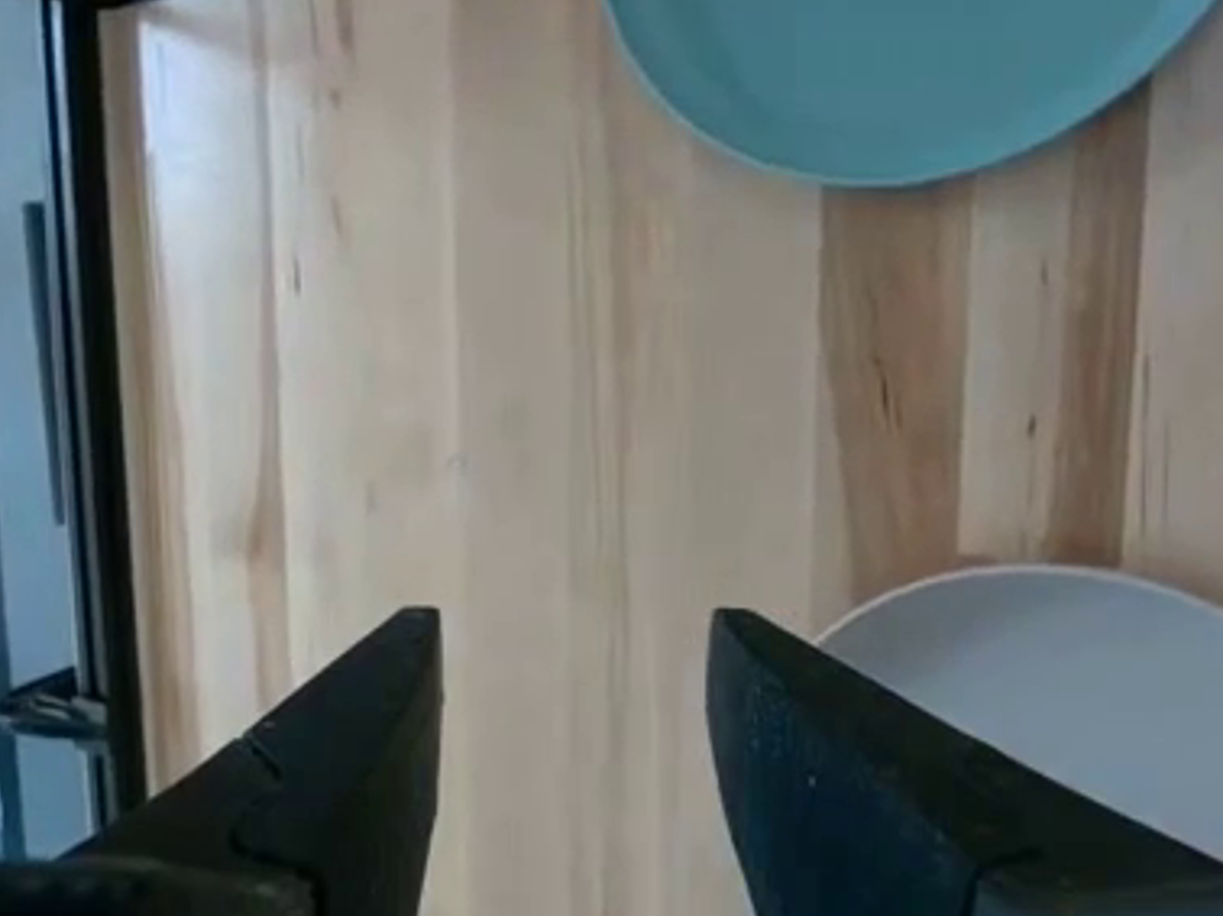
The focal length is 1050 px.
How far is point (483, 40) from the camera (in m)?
0.379
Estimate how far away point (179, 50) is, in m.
0.448
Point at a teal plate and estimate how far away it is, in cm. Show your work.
Position in the image: (878, 27)
Edges: (619, 33), (1185, 33)
Size in the image = 1185 - 619 = 566 px
Actual size: about 15.7 cm
Depth = focal length * actual size / size in the image = 1050 * 15.7 / 566 = 29.1 cm
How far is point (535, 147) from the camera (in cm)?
37.4
